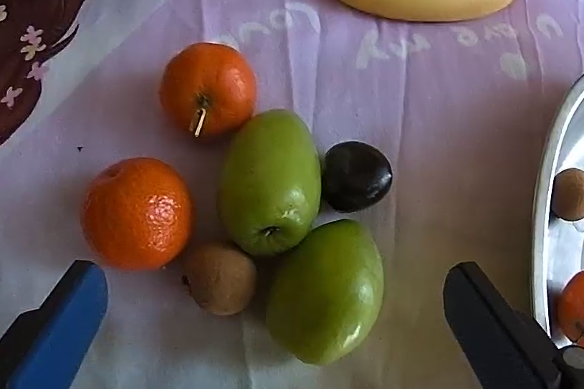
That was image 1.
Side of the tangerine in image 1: left.
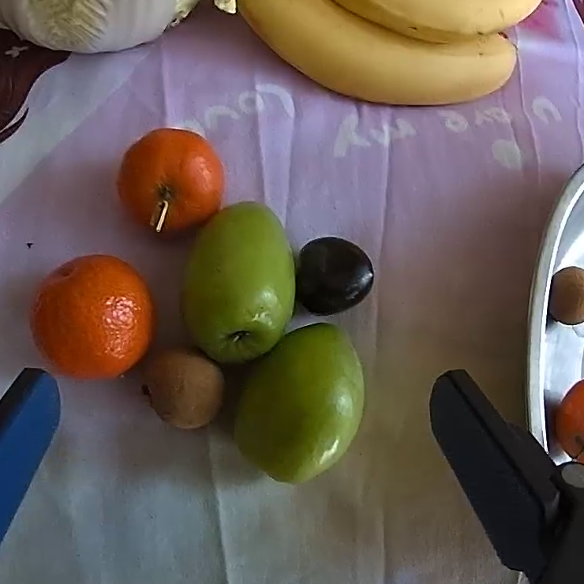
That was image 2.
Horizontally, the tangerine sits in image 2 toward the left.
